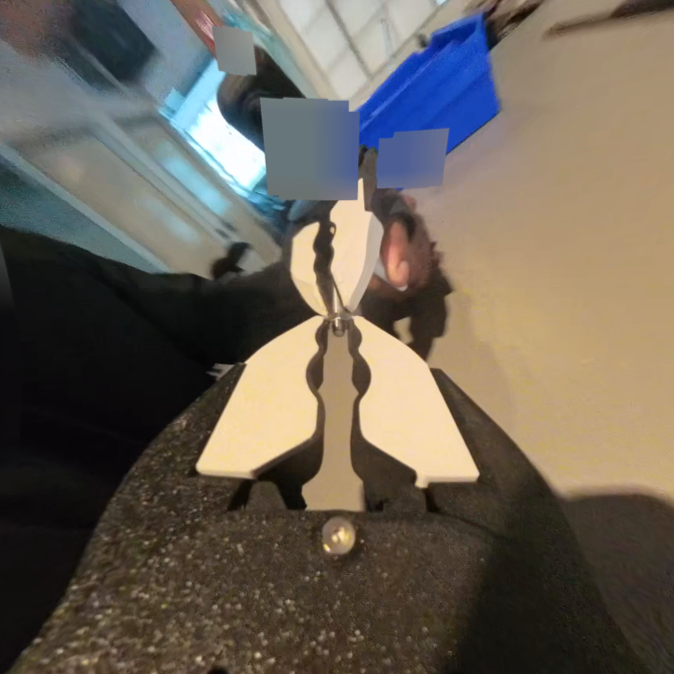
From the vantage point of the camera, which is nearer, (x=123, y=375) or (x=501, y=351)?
(x=501, y=351)

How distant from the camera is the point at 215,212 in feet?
10.877

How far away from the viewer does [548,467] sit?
0.425 ft

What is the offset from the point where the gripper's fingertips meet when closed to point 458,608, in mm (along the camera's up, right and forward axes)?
(-50, 18, -102)

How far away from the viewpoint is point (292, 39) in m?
4.999

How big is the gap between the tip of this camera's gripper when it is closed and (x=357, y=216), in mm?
60

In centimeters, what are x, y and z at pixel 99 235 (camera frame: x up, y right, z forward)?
(79.3, -184.5, 220.0)

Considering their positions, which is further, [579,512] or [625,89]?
[625,89]

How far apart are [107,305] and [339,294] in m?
0.298

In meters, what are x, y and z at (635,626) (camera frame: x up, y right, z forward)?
(-0.094, 0.097, 0.091)

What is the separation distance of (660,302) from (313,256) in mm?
178

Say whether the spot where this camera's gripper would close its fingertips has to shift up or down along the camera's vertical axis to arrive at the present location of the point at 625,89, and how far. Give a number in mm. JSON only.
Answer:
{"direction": "up", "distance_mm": 202}

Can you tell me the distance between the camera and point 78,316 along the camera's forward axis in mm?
277

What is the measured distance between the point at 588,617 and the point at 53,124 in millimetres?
3490

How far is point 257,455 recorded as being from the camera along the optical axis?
6.5cm

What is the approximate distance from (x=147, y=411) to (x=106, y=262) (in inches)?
8.09

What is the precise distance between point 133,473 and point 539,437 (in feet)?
0.538

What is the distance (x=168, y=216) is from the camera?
276.9 centimetres

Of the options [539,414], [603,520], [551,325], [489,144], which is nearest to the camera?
[603,520]

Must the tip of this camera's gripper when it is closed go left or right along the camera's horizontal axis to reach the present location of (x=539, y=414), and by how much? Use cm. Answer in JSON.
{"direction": "right", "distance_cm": 10.4}

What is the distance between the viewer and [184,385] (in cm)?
33.3

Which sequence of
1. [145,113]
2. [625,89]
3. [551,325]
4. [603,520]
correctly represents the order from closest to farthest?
[603,520] → [551,325] → [625,89] → [145,113]

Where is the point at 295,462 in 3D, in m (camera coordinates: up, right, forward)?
(-0.031, -0.010, 0.069)

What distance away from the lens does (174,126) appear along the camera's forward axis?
11.679ft

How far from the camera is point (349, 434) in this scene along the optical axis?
0.221 meters

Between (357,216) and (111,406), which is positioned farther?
(111,406)

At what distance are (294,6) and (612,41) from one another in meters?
6.949
